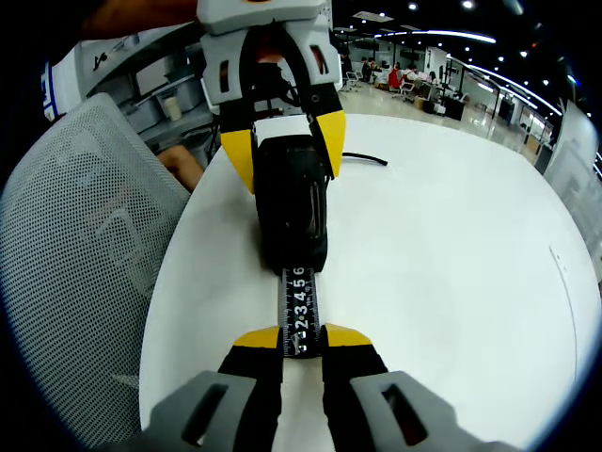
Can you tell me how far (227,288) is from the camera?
0.485 ft

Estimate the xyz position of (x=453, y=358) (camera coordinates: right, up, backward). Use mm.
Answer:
(114, -96, -96)

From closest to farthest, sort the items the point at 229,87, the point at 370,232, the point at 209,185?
the point at 229,87 → the point at 370,232 → the point at 209,185

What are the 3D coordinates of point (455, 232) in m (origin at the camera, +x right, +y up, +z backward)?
(0.167, 0.001, -0.173)

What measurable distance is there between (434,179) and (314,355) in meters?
0.271

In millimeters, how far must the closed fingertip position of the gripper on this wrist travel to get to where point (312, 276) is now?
34

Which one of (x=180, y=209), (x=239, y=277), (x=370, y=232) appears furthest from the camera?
(x=180, y=209)

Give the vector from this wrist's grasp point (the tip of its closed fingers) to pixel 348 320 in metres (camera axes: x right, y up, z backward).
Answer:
(0.027, 0.000, -0.003)

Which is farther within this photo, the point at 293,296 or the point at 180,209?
the point at 180,209

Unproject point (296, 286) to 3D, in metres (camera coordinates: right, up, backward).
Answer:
(-0.005, -0.038, -0.135)

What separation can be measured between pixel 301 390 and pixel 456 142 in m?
0.557

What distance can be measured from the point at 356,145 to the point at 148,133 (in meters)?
1.359

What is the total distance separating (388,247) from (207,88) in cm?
19.2

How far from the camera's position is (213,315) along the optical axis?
0.132 metres

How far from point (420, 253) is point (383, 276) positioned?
0.156 feet

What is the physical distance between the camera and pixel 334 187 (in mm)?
224

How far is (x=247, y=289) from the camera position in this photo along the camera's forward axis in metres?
0.147

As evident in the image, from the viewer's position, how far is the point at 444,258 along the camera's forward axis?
0.154 meters

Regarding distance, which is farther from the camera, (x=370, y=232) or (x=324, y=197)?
(x=370, y=232)

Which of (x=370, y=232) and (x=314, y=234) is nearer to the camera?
(x=314, y=234)

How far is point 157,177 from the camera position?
0.625 feet

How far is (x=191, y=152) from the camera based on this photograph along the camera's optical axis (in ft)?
3.460

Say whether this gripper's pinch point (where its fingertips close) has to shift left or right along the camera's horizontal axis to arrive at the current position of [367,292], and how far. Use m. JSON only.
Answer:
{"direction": "right", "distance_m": 0.044}

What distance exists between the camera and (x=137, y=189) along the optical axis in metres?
0.161

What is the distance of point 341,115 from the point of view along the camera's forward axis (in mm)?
121

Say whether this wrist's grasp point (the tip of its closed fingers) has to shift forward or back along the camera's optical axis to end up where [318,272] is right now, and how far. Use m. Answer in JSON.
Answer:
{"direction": "forward", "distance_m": 0.024}

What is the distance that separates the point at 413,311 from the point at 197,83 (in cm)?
143.7
